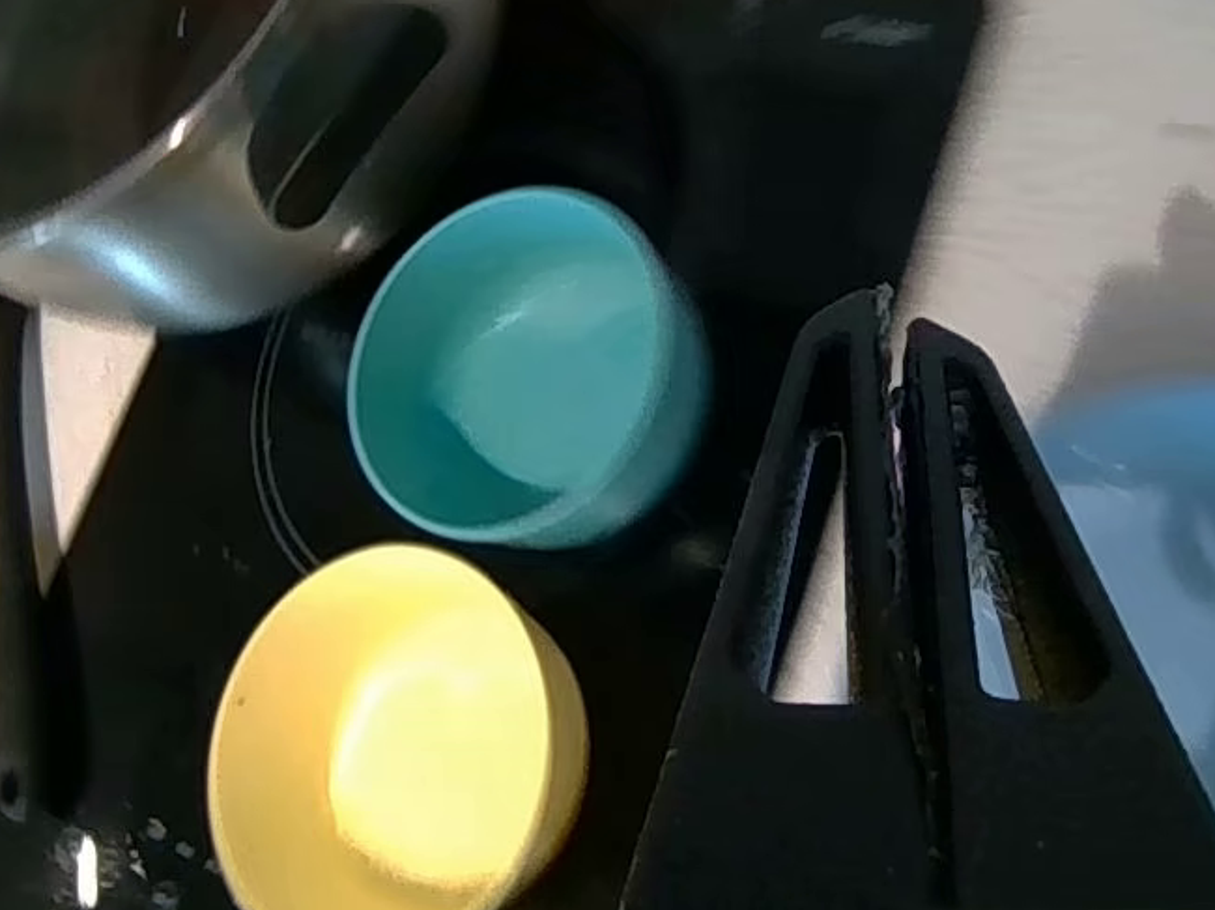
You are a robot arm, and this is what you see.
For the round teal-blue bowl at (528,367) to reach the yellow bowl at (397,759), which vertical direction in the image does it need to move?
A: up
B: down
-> B: down
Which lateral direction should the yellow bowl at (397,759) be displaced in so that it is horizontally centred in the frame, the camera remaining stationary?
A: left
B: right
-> B: right
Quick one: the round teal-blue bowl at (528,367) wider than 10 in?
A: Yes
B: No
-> B: No
